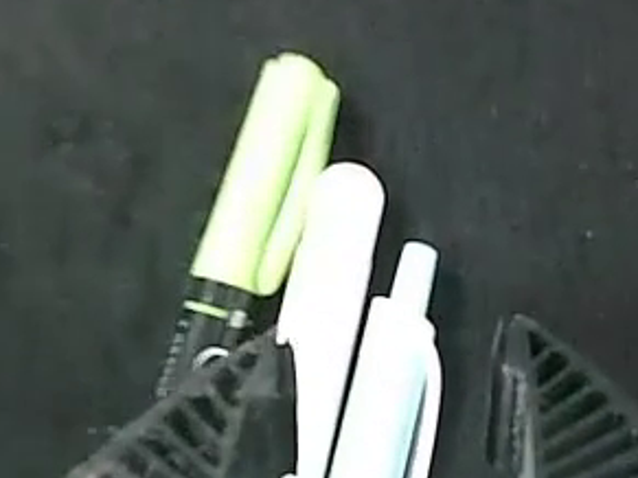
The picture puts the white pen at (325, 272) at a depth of 16 centimetres.
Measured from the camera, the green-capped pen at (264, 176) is 17 centimetres away.
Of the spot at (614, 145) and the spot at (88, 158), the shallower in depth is the spot at (614, 145).
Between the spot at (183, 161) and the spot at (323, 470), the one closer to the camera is the spot at (323, 470).
